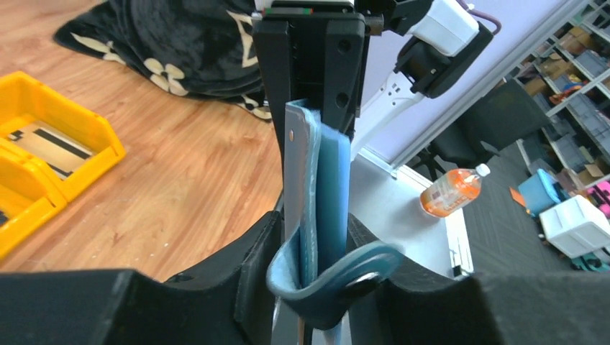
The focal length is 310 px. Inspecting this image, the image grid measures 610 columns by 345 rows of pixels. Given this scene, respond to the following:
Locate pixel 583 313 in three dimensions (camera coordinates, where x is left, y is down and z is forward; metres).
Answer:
(-0.028, 0.014, 0.032)

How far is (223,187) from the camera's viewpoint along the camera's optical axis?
0.62 m

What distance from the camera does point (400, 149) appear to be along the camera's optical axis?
0.94 meters

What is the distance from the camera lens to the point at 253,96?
797 millimetres

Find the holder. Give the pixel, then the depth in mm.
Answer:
[324,187], 105 mm

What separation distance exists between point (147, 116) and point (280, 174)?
302 mm

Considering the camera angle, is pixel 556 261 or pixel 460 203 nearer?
pixel 460 203

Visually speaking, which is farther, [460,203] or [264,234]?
[460,203]

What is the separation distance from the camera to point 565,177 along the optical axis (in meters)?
3.71

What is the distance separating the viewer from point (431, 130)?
866 millimetres

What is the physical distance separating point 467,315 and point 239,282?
49 mm

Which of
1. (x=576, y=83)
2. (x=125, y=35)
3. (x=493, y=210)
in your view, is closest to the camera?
(x=125, y=35)

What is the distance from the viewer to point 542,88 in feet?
16.14

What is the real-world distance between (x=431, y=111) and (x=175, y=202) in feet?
2.22

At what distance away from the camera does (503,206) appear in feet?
10.68

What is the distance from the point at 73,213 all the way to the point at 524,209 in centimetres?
414.2

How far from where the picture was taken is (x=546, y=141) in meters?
4.47

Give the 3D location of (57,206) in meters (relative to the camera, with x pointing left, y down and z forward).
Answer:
(0.347, 0.042, 0.421)
